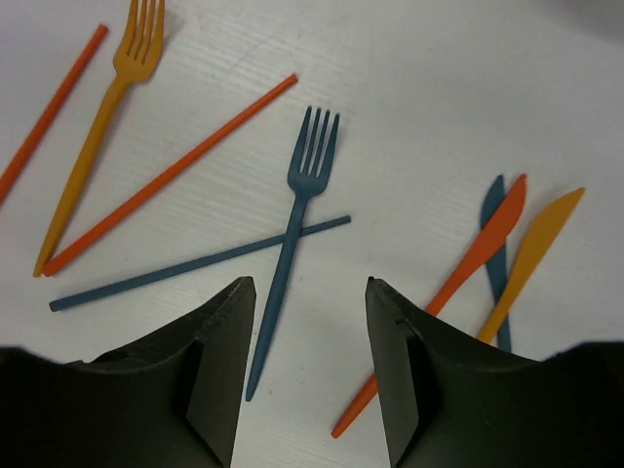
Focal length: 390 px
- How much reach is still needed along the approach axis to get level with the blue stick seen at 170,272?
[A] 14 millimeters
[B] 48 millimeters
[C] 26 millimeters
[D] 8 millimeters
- B
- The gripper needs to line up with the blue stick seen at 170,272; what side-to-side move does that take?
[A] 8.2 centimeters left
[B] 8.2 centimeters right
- A
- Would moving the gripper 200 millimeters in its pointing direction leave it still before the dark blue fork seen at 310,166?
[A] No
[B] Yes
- A
